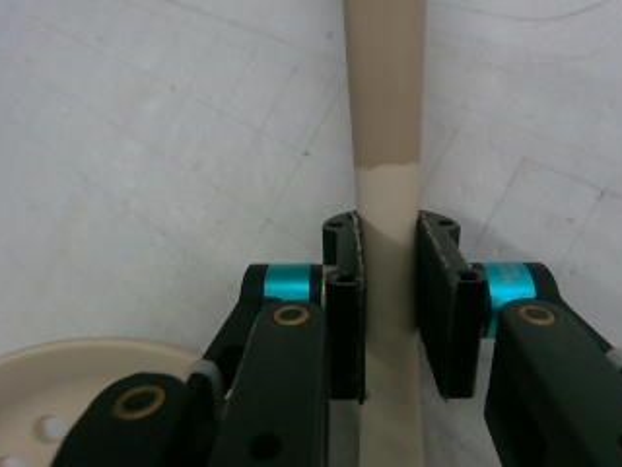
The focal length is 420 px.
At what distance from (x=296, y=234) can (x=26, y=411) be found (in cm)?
10.3

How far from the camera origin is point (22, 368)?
135 millimetres

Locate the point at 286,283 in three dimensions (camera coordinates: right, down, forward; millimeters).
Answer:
(-5, 10, 86)

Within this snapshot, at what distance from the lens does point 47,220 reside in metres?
0.181

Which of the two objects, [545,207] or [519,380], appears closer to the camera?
[519,380]

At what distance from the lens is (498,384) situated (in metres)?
0.068

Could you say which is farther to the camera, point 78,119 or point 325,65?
point 78,119

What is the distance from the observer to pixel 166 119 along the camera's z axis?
161mm

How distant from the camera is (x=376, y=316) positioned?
0.299ft

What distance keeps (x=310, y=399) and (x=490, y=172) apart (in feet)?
0.259

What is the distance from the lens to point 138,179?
6.36 inches

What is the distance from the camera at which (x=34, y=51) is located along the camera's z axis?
0.209 m

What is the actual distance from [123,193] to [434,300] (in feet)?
0.426

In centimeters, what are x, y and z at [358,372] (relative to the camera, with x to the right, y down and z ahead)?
(0.9, 2.6, 7.8)

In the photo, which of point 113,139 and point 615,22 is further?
point 113,139

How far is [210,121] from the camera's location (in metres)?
0.151

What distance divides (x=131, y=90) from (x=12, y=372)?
0.108 meters

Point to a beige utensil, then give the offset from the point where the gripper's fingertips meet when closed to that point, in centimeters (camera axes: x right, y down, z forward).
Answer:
[387, 222], offset (-0.1, -1.0, -2.1)
